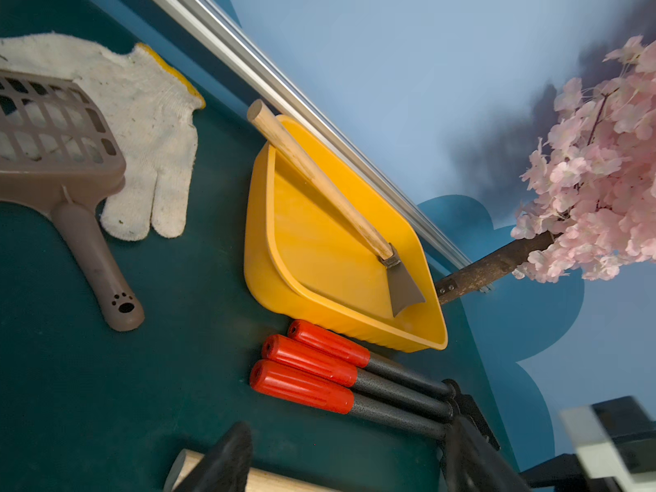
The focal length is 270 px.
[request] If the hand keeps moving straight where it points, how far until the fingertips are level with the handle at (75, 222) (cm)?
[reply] 11.1 centimeters from the fingertips.
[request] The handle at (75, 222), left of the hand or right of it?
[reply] Left!
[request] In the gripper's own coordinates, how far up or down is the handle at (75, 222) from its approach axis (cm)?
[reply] Offset is 3.2 centimeters up.
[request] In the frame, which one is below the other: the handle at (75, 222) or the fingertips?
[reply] The fingertips appear below the handle at (75, 222) in the frame.
